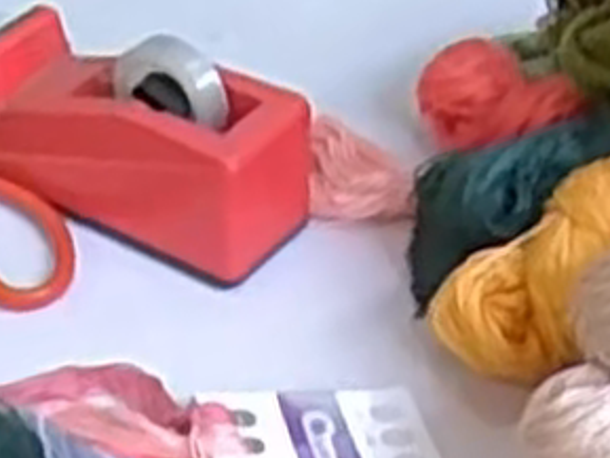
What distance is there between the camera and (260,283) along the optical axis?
2.080ft

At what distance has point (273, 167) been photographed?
61.2 centimetres

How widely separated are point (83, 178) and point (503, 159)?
0.177m

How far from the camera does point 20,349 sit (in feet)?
1.953

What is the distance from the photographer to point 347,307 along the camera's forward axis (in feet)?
2.052

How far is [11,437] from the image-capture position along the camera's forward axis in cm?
51.3

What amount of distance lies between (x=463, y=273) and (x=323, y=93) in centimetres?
20.4

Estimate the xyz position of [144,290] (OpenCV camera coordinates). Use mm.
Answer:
(-66, 25, 626)

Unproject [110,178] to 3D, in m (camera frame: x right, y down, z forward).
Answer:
(-0.081, -0.021, 0.637)

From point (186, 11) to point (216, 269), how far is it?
22.8 centimetres

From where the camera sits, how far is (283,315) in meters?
0.618

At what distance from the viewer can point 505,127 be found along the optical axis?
683 millimetres

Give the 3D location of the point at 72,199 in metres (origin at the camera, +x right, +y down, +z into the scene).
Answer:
(-0.100, -0.013, 0.654)

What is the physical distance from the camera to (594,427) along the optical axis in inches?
18.86

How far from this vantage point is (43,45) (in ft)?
2.210

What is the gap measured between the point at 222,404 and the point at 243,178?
0.091 metres
